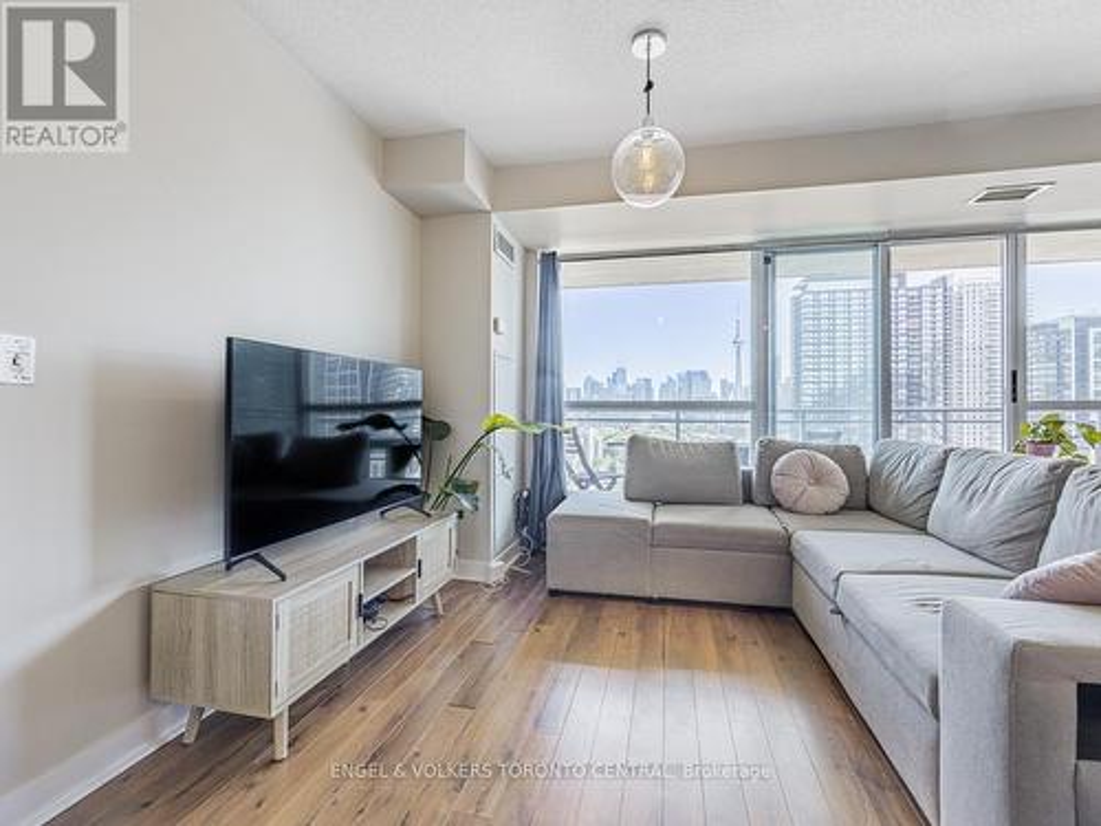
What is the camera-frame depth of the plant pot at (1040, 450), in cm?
296.6
